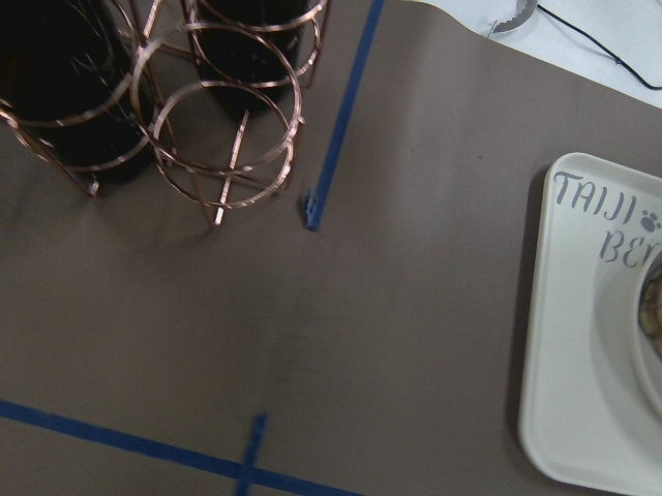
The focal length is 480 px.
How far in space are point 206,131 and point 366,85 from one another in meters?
0.14

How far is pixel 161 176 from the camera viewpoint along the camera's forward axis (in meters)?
0.36

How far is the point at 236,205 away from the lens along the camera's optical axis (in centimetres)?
35.8

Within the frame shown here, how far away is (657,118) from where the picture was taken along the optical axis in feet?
1.49

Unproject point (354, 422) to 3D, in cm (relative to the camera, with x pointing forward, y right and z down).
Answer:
(34.5, 1.6, 12.3)

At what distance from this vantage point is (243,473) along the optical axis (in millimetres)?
325

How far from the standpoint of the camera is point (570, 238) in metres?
0.41

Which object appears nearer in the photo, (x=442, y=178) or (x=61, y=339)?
(x=61, y=339)

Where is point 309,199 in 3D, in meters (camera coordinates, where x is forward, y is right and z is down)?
(0.374, -0.017, -0.040)

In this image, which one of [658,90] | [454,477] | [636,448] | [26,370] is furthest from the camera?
[658,90]

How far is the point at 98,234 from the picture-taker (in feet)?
1.11

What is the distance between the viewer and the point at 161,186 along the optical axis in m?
0.35

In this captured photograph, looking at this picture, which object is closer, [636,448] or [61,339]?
[61,339]

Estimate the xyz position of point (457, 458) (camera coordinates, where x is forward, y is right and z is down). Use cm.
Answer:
(35.2, 9.2, 15.2)

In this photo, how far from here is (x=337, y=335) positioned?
356 millimetres

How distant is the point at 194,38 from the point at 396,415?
30.0cm

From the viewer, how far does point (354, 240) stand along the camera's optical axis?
0.37 m

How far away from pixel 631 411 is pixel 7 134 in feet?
1.70

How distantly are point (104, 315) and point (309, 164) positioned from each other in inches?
7.29

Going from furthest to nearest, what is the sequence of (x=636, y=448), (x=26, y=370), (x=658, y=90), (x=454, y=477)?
(x=658, y=90), (x=636, y=448), (x=454, y=477), (x=26, y=370)

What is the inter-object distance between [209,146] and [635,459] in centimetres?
41.2

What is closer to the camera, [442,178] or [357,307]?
[357,307]

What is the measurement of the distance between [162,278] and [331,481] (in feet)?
0.61
